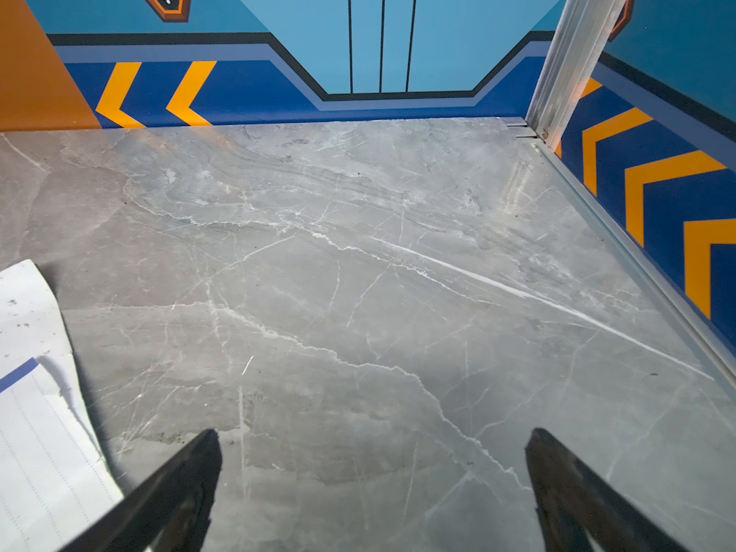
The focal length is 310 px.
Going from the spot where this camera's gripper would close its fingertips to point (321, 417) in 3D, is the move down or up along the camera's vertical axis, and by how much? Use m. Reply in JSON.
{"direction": "down", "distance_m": 0.023}

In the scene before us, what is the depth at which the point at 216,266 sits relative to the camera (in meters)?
0.235

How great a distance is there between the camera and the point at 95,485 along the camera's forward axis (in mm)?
150

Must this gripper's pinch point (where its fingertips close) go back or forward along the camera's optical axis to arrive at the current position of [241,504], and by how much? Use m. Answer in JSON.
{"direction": "forward", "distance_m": 0.049}

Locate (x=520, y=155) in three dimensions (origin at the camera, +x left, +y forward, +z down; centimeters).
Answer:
(-17.1, 34.2, -12.6)

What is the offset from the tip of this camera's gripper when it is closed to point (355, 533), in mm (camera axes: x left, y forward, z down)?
(8, 43, 58)

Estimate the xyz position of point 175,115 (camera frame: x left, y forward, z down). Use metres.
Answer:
(0.239, 0.384, -0.186)

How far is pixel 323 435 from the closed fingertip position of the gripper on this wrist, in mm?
78

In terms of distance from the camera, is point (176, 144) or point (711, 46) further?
point (176, 144)

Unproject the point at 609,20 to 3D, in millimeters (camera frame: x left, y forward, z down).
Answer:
(-264, 326, -259)

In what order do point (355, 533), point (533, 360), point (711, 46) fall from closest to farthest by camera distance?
point (355, 533) < point (533, 360) < point (711, 46)

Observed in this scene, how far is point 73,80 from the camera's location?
1.147 feet

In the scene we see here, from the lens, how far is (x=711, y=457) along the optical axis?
159 millimetres

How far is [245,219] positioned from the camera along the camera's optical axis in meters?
0.268

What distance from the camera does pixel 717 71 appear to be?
0.243m

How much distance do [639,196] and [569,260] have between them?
15.9 cm

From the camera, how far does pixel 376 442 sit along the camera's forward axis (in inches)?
6.39

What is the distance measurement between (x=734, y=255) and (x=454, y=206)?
0.736 feet

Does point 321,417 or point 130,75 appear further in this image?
point 130,75

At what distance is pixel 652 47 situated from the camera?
29.0cm

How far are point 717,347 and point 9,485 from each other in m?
0.443

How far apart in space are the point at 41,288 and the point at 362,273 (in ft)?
0.733

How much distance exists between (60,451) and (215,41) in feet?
1.195

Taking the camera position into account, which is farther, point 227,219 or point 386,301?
point 227,219

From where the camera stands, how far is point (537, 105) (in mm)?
411

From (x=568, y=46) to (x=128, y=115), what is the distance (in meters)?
0.537

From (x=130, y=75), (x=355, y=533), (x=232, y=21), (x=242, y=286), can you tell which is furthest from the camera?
(x=130, y=75)
